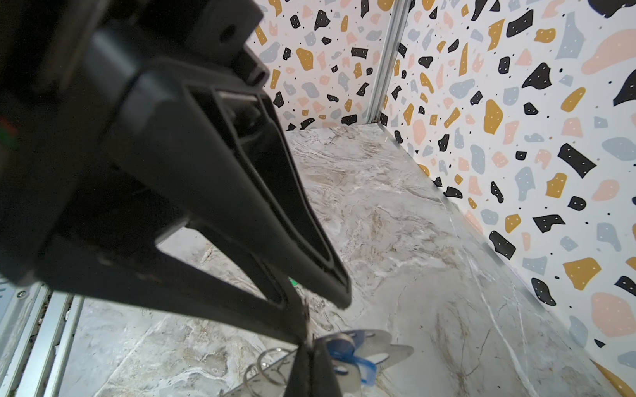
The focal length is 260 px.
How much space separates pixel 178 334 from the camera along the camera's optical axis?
35.7 centimetres

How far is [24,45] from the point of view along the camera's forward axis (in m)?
0.051

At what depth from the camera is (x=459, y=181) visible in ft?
2.052

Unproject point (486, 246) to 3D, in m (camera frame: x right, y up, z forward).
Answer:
(0.357, -0.096, 0.559)

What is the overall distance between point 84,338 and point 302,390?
1.426 feet

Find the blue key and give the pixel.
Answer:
(347,356)

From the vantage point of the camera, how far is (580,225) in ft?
1.388

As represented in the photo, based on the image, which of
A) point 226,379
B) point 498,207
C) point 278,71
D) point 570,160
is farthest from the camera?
point 278,71

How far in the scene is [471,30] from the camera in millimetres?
553

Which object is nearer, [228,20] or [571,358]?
[228,20]

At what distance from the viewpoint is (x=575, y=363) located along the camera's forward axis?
39.9 cm

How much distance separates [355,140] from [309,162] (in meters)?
0.178

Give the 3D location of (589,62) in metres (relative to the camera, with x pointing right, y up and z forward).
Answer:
(0.392, 0.183, 0.395)

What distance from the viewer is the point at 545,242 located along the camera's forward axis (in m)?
0.472

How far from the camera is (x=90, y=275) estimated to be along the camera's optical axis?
0.220ft

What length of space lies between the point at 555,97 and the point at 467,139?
0.166 metres

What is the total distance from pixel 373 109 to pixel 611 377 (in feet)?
2.490

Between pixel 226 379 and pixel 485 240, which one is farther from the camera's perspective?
pixel 485 240
